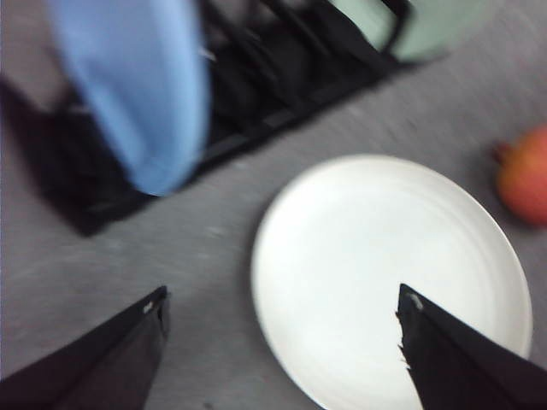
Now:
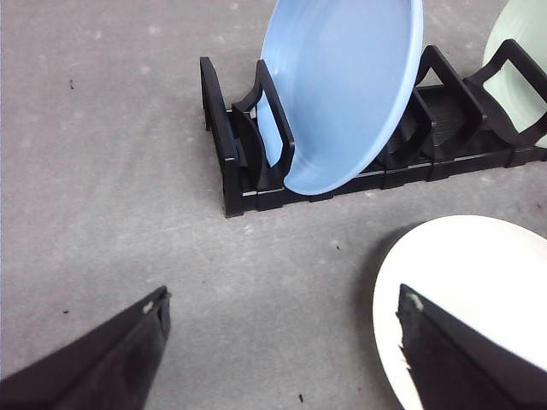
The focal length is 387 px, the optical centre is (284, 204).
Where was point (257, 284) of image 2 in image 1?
hidden
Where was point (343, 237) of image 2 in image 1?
[219, 221]
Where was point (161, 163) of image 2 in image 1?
out of view
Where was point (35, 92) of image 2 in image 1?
out of view
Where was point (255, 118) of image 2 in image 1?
[87, 113]
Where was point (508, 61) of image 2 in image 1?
out of view
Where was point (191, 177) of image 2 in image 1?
[34, 205]
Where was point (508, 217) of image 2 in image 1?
[382, 146]
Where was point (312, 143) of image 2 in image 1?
[152, 132]
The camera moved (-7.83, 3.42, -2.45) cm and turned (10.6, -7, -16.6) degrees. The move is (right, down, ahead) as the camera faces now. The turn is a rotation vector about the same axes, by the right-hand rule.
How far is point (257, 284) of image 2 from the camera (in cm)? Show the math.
In image 1: hidden, so can't triangulate
Depth by eye ~ 31.8 cm
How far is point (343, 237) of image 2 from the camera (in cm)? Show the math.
In image 1: (219, 221)
Lens distortion: small
Without the rotation = (219, 221) rotated by (-10.6, 7, 16.6) degrees = (253, 280)
Shift in x = 253 - 343 = -90 px
Pixels from centre = 253 - 284 = -31 px
Depth = (focal length * move right - pixels from centre * move ahead) / shift = (387 * (-7.83) - (-31) * (-2.45)) / (-90) = (-3030.21 - 75.95) / (-90) = -3106.16 / (-90) = 34.5 cm
